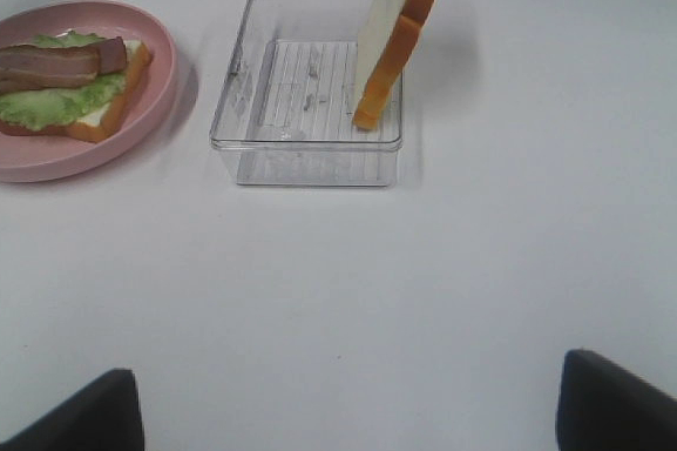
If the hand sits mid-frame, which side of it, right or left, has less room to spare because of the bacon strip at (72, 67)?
left
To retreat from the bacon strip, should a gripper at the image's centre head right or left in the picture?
right
